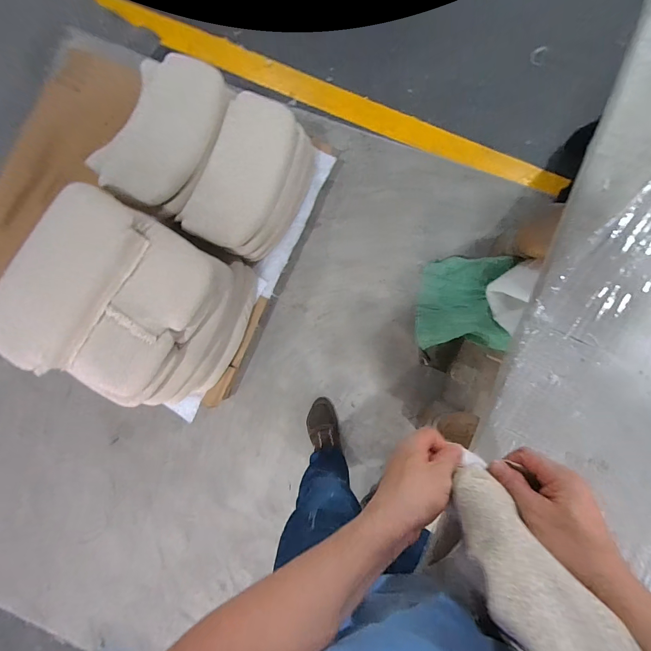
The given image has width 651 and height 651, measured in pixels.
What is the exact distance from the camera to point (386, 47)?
1.343 meters

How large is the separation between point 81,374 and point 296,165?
830mm

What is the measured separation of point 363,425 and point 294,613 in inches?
36.96

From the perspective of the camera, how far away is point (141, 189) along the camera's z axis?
952mm

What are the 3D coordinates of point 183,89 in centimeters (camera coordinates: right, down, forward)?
(-40.1, -66.8, 96.9)

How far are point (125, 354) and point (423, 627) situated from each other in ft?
2.643

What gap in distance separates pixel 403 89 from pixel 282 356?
1.192 meters

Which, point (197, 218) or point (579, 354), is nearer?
point (579, 354)

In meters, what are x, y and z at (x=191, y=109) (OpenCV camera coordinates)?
(-0.386, -0.623, 0.986)

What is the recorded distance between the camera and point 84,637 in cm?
127.2

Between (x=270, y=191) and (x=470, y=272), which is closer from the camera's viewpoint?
(x=270, y=191)

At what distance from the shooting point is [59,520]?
1.314m

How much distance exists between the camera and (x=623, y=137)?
0.508 m

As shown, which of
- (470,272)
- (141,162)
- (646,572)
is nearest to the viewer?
(646,572)

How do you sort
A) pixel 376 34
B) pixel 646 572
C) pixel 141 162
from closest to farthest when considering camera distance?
pixel 646 572
pixel 141 162
pixel 376 34

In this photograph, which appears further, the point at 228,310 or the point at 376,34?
the point at 376,34

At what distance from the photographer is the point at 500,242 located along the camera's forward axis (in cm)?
123.1

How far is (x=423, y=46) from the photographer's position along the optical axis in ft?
4.386

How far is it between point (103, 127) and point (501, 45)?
1544 millimetres

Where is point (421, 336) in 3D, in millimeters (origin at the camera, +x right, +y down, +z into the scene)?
(329, 37, 1168)

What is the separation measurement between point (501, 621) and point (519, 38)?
1.763m

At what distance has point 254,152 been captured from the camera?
38.24 inches

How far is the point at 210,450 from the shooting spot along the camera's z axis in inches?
49.90
